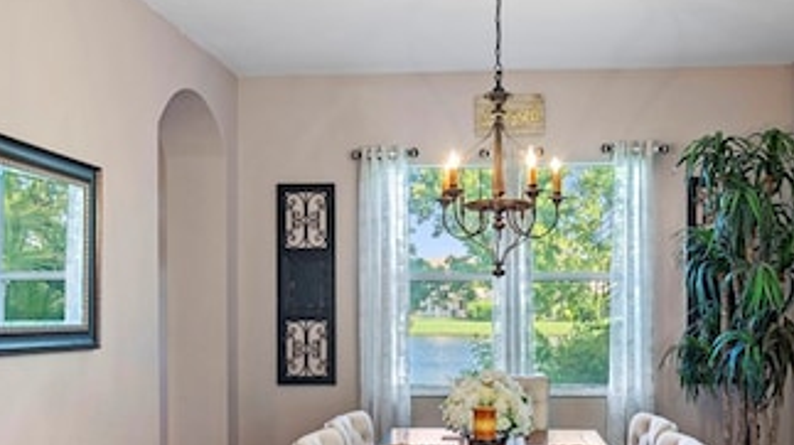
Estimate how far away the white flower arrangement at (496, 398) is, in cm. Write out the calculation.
Edges: (441, 406), (532, 406)
Real size ≈ 32.0 cm
Apparent size = 532 − 441 = 91 px
Focal length ≈ 840 px
Distance from the camera = focal length × real size / apparent size = 840 × 32.0 / 91 = 295.4 cm
